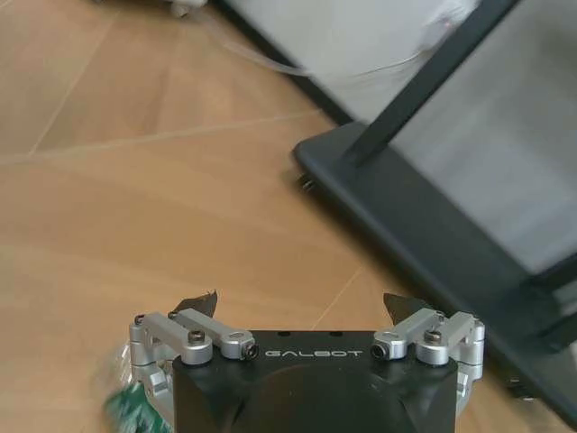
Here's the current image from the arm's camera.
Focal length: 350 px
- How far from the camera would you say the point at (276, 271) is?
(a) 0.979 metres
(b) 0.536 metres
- (b) 0.536 metres
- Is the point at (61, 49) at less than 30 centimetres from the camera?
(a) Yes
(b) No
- (b) No
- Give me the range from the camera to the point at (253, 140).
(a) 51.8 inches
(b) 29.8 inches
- (b) 29.8 inches
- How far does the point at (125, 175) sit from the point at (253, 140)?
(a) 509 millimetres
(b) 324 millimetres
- (b) 324 millimetres
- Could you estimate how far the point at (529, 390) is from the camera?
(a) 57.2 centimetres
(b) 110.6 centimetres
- (a) 57.2 centimetres
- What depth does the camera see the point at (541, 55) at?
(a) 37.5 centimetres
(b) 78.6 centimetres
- (b) 78.6 centimetres
